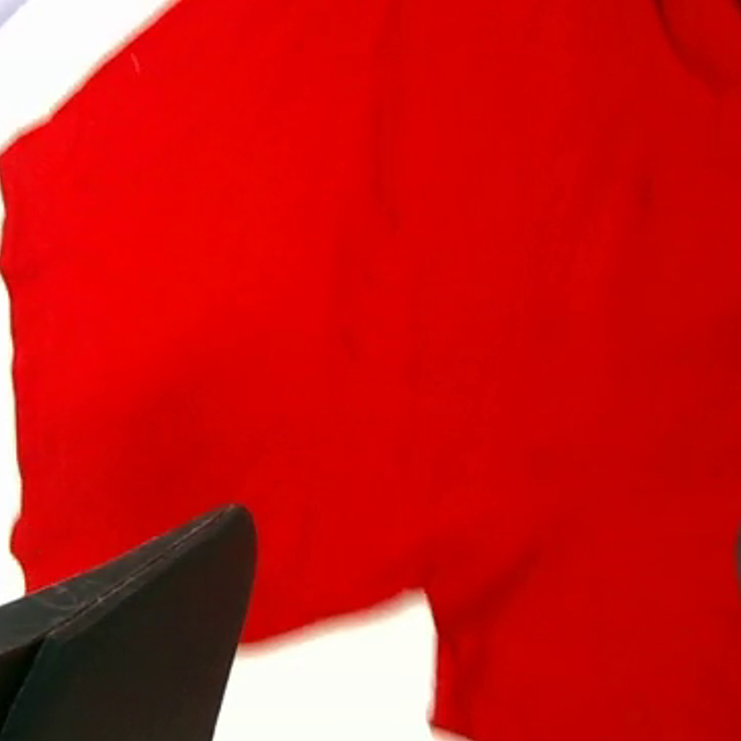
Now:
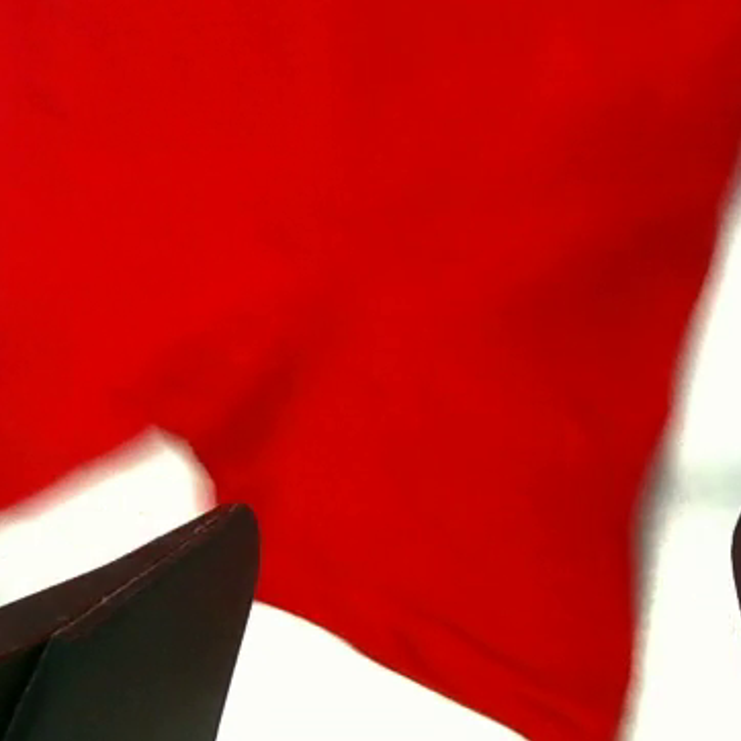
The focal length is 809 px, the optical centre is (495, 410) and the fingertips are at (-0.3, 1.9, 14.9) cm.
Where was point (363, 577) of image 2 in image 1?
[567, 735]
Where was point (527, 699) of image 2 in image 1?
out of view
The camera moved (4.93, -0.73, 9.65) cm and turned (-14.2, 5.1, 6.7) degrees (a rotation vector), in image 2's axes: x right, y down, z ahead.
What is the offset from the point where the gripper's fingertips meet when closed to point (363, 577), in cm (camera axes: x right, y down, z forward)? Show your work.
Match in image 1: (567, 735)
Lens distortion: small
With the camera's turn undone = (567, 735) rotated by (14.2, -5.1, -6.7) degrees = (516, 513)
Parallax in x = 516 − 363 = 153 px
Pixels from centre = 516 − 495 = 21 px
Depth = (focal length × move right − pixels from centre × move ahead) ÷ parallax = (809 × 4.93 − 21 × 9.65) ÷ 153 = (3988.37 − 202.65) ÷ 153 = 3785.72 ÷ 153 = 24.7 cm
Right of the camera = (x − centre x) × depth ÷ focal length = (363 − 495) × 24.7 ÷ 809 = -4.0 cm
Down from the camera = (y − centre y) × depth ÷ focal length = (577 − 410) × 24.7 ÷ 809 = 5.1 cm
Offset = (right, down, depth) − fingertips = (-4.0, 5.1, 24.7) − (-0.3, 1.9, 14.9) = (-3.7, 3.2, 9.8) cm
Is that point where the fingertips would close? no
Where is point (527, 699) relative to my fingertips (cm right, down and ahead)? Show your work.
Match in image 1: out of view, so can't triangulate
Estimated depth ≈ 22.5 cm
Right of the camera = (x − centre x) × depth ÷ focal length = (527 − 495) × 22.5 ÷ 809 = 0.9 cm
Down from the camera = (y − centre y) × depth ÷ focal length = (699 − 410) × 22.5 ÷ 809 = 8.0 cm
Offset = (right, down, depth) − fingertips = (0.9, 8.0, 22.5) − (-0.3, 1.9, 14.9) = (1.2, 6.1, 7.6) cm
Is that point where the fingertips would close? no
